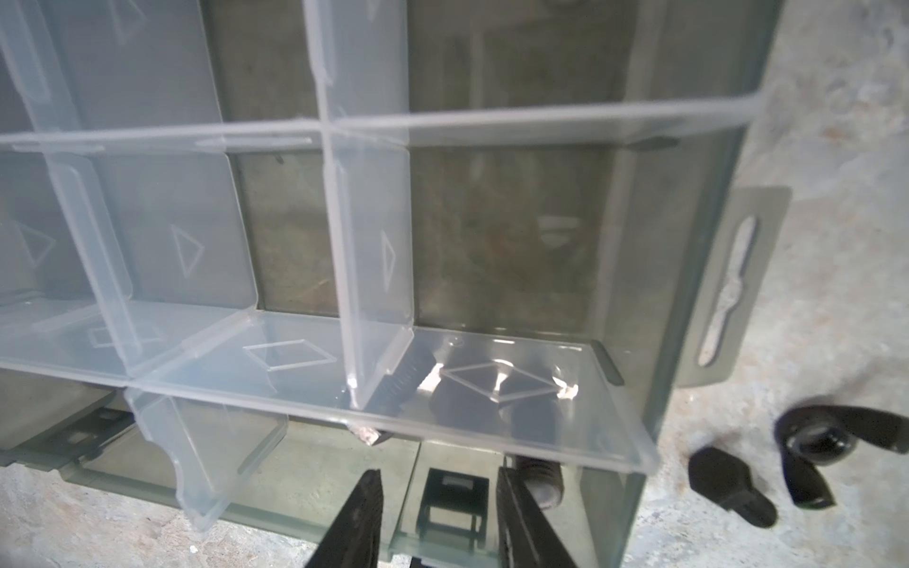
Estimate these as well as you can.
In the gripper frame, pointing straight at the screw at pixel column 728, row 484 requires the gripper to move down.
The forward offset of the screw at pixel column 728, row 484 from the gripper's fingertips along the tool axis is 1.9 cm.
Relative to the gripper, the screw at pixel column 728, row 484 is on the right.
